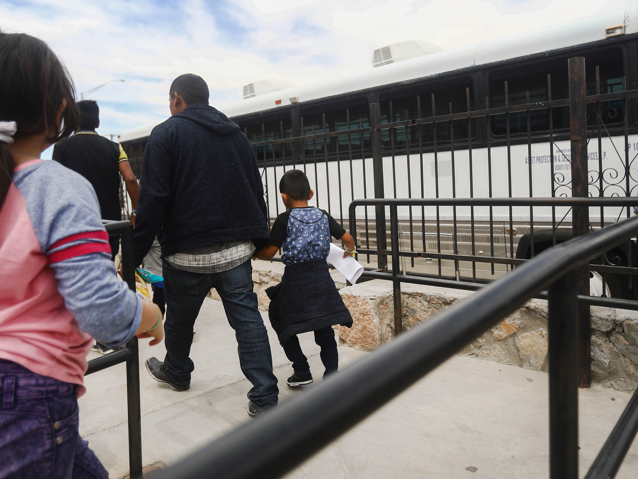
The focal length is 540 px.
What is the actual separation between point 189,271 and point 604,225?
3837 mm

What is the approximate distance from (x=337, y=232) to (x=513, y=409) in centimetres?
129

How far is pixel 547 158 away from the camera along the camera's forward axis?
5.26 metres

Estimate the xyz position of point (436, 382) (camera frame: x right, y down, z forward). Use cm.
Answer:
(67, 81, 309)

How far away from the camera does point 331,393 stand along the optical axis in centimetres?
51

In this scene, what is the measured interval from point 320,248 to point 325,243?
0.04 m

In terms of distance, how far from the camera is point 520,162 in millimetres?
5459

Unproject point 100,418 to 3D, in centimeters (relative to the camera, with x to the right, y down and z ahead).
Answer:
(-112, 91, 281)

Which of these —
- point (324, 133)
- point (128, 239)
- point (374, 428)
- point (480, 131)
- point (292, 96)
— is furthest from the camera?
point (292, 96)

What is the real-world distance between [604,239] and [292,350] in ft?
6.89

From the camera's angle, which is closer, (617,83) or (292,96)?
(617,83)

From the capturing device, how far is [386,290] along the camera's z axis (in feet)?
12.7

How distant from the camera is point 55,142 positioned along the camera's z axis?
48.9 inches

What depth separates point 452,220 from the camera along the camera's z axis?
5.75 m

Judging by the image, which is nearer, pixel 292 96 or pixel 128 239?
pixel 128 239

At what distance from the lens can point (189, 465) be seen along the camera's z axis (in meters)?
0.42

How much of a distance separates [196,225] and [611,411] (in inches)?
88.2

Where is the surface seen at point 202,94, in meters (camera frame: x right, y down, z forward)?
(-0.61, -0.76, 2.80)

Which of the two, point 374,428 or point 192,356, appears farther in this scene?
point 192,356

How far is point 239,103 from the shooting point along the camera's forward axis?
883 centimetres

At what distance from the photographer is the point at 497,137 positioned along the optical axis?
573 cm

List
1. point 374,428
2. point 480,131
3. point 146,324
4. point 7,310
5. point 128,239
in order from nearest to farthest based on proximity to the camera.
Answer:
point 7,310 < point 146,324 < point 128,239 < point 374,428 < point 480,131

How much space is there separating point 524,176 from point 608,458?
15.3ft
